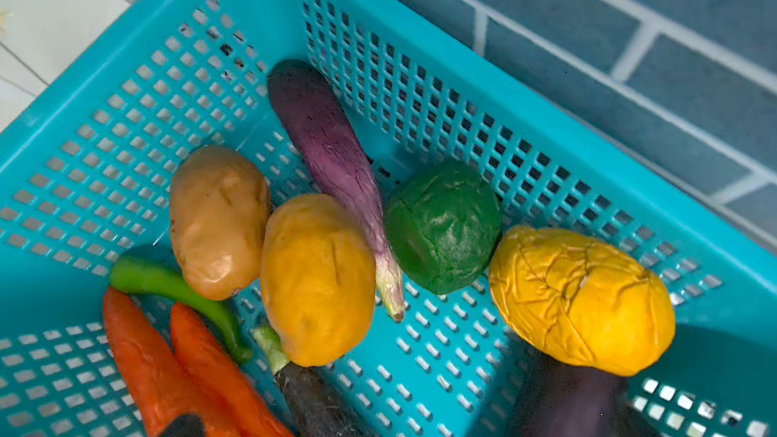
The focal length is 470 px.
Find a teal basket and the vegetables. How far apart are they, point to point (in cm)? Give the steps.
Teal basket: pixel (123, 74), depth ~ 25.2 cm
Vegetables: pixel (319, 278), depth ~ 24.1 cm
Gap across the image ~ 14.7 cm
Depth gap = 25.2 - 24.1 = 1.1 cm
Total distance = sqrt(gap across the image**2 + depth gap**2) = sqrt(14.7**2 + 1.1**2) = 14.7 cm
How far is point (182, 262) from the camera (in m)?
0.264
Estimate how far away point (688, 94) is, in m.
0.166
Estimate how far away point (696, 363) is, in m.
0.224
